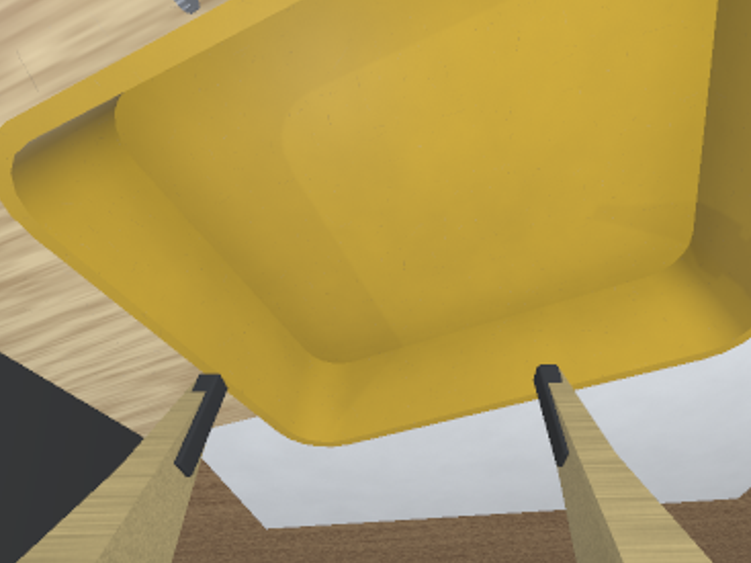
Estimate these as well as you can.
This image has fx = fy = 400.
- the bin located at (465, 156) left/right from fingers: 4.1 centimetres right
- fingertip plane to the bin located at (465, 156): 14.0 centimetres
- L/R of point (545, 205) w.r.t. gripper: Right
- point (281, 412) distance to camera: 27.6 centimetres
